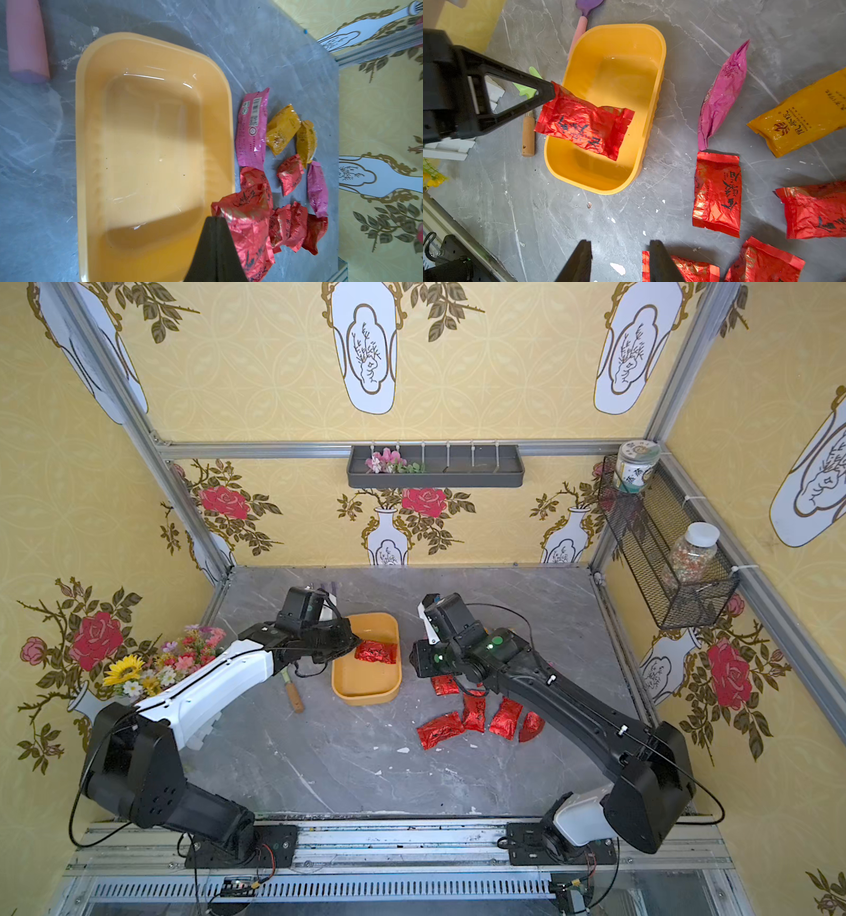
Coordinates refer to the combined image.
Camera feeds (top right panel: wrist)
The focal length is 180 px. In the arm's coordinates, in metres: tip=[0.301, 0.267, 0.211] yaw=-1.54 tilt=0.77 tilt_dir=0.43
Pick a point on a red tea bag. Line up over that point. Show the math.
Red tea bag: at (585, 125)
Spot straight below the gripper: (663, 212)
Offset right in the picture ≈ -0.055 m
Offset up in the picture ≈ 0.089 m
Picture right, in the arm's axes = (cos(yaw), sin(yaw)) = (cos(-1.54), sin(-1.54)) = (0.031, -1.000)
Picture up, in the arm's axes = (-sin(yaw), cos(yaw)) = (1.000, 0.031)
Move = offset right · picture right + offset up · picture up = -0.055 · (0.031, -1.000) + 0.089 · (1.000, 0.031) = (0.087, 0.058) m
Goal = tip + move = (0.301, 0.267) + (0.087, 0.058) = (0.388, 0.325) m
Length of the move = √(0.087² + 0.058²) = 0.105 m
Lined up before moving (within 0.02 m)? 0.105 ≥ 0.02, so no
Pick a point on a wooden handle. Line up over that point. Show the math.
Wooden handle: at (528, 135)
Spot straight below the gripper: (663, 212)
Offset right in the picture ≈ -0.267 m
Offset up in the picture ≈ 0.134 m
Picture right, in the arm's axes = (cos(yaw), sin(yaw)) = (cos(-1.54), sin(-1.54)) = (0.031, -1.000)
Picture up, in the arm's axes = (-sin(yaw), cos(yaw)) = (1.000, 0.031)
Move = offset right · picture right + offset up · picture up = -0.267 · (0.031, -1.000) + 0.134 · (1.000, 0.031) = (0.126, 0.271) m
Goal = tip + move = (0.301, 0.267) + (0.126, 0.271) = (0.427, 0.538) m
Length of the move = √(0.126² + 0.271²) = 0.299 m
Lined up before moving (within 0.02 m)? 0.299 ≥ 0.02, so no
